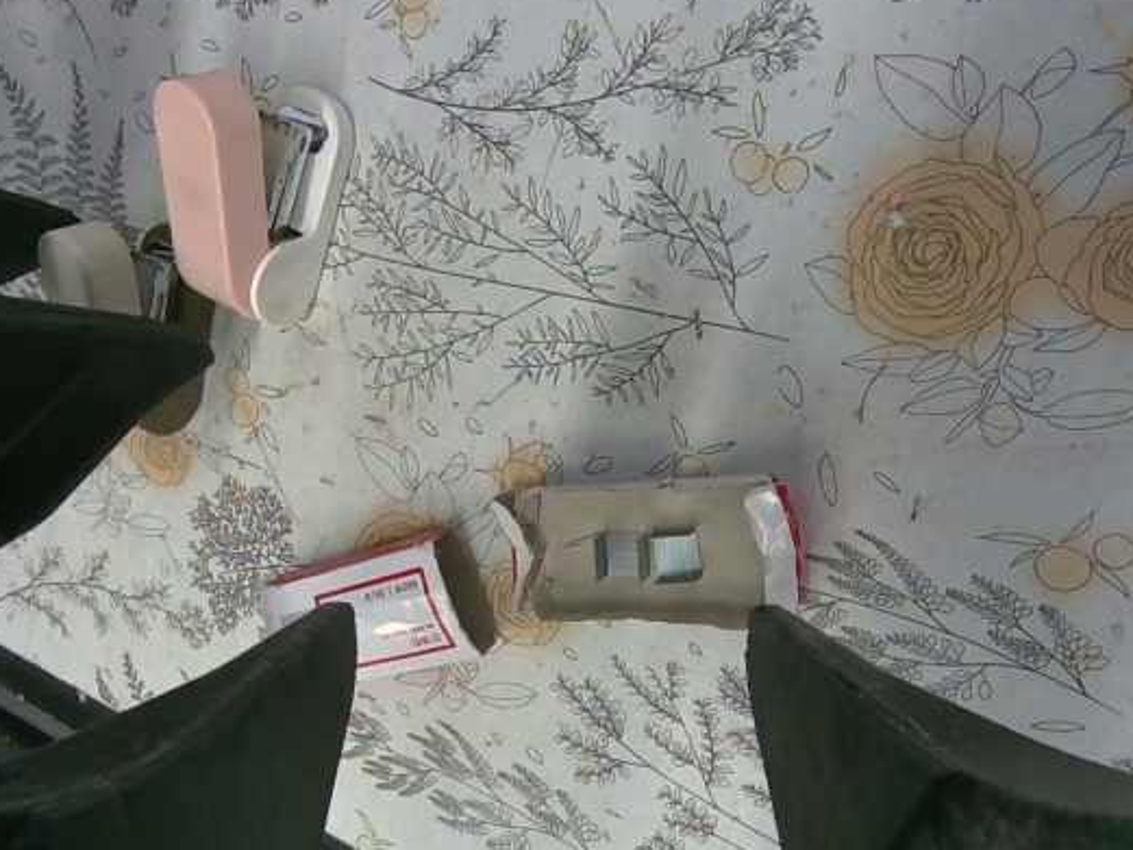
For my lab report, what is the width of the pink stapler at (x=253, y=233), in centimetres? roughly 4.6 cm
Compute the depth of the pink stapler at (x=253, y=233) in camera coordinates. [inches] The depth is 9.0 in.
